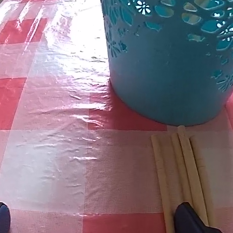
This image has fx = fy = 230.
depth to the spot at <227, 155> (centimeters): 14
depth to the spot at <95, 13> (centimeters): 26
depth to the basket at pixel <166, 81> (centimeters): 13
